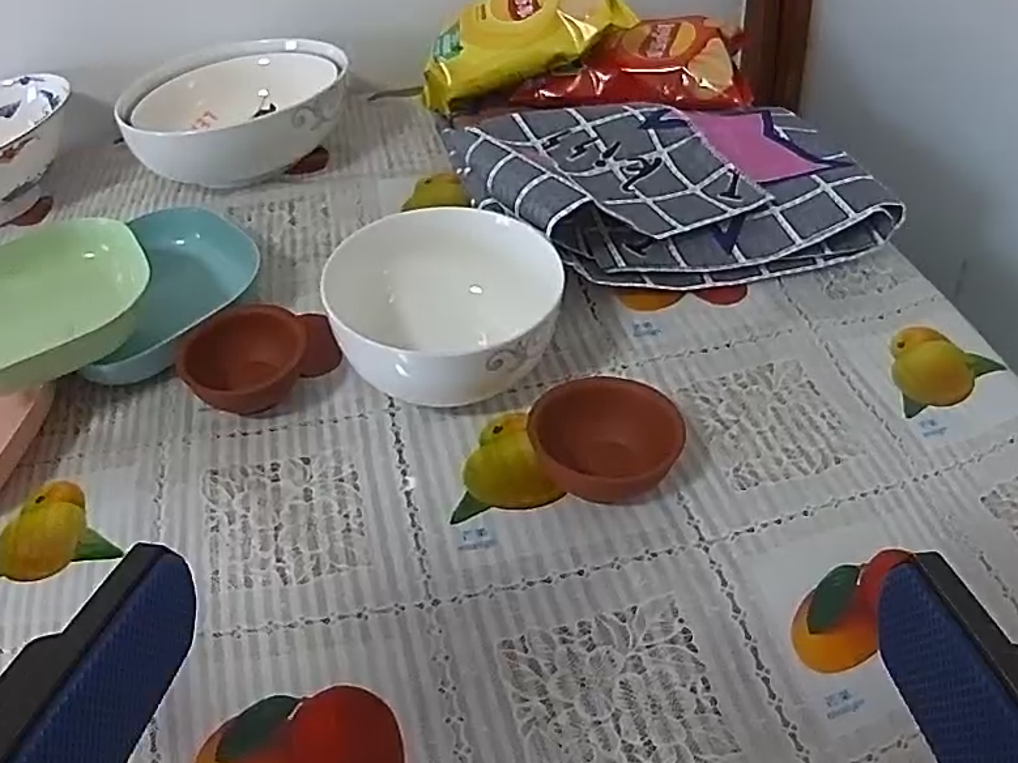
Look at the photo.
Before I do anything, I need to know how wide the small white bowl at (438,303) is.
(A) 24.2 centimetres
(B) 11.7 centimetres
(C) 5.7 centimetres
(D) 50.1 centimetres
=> B
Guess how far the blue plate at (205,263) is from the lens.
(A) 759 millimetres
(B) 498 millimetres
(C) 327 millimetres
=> B
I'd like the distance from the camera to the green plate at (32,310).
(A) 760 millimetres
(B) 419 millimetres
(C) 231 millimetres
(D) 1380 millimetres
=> B
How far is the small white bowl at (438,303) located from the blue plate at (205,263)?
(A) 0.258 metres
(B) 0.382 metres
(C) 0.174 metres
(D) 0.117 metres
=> C
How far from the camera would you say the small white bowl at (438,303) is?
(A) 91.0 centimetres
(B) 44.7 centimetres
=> B
